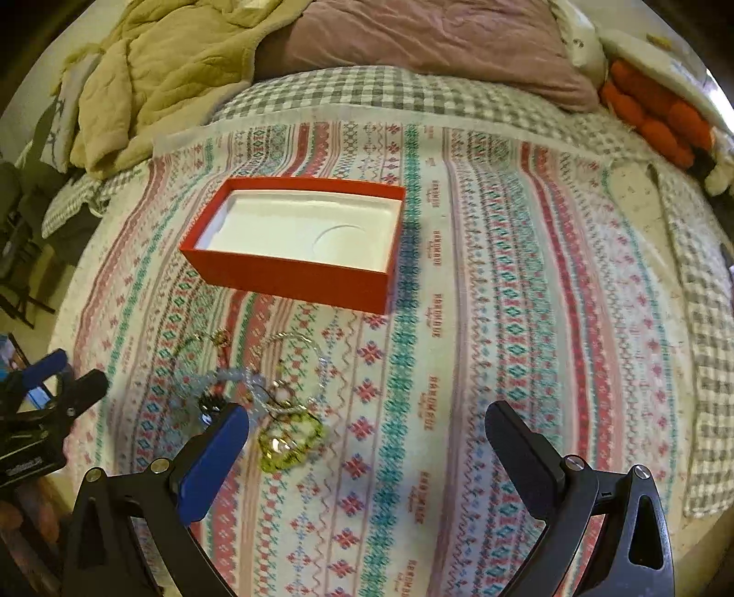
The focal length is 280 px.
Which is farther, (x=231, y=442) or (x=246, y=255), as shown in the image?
(x=246, y=255)

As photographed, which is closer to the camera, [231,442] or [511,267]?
[231,442]

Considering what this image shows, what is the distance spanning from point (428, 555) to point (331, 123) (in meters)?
0.49

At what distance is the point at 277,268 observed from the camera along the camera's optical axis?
20.0cm

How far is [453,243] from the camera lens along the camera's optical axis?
0.26m

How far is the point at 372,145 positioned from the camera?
13.15 inches

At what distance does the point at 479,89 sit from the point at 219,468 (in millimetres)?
604

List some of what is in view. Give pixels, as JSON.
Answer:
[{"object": "mauve pillow", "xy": [413, 41]}]

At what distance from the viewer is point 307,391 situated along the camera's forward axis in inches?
8.25

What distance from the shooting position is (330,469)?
182 mm

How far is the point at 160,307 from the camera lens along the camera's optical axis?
0.24 meters

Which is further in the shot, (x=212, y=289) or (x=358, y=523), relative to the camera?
(x=212, y=289)

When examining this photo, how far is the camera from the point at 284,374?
0.704 feet

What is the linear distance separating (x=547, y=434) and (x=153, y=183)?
2.156ft

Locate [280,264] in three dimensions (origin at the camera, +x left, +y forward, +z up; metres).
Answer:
(0.064, 0.195, 0.041)

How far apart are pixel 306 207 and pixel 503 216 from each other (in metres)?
0.20

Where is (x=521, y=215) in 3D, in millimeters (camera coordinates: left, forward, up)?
(-170, 267, 119)

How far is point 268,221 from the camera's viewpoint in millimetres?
234
